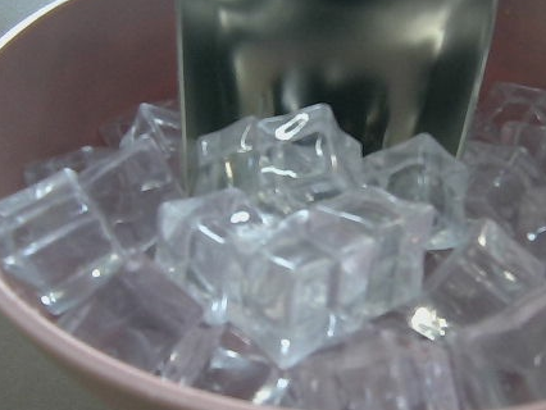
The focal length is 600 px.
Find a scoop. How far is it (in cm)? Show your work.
Pixel: (263, 44)
Endpoints: (180, 30), (491, 30)
Size in the image = 491 - 180 = 311 px
True size ≈ 10.0 cm
Distance = focal length × true size / size in the image = 600 × 10.0 / 311 = 19.3 cm
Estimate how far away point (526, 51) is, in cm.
21.4
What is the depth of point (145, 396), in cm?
9.8
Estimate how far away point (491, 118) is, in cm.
21.2
